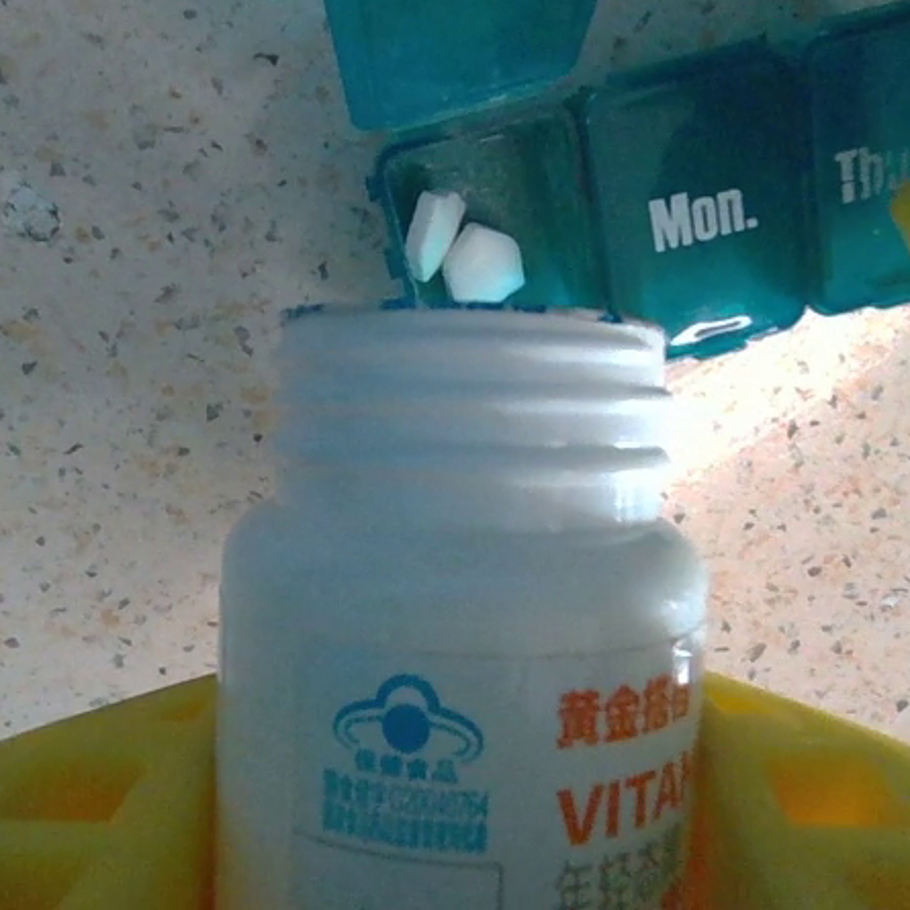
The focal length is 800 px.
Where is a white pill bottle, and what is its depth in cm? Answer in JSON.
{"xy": [463, 602], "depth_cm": 5.5}
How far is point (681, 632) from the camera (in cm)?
6.2
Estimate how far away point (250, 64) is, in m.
0.117
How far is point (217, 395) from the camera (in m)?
0.133
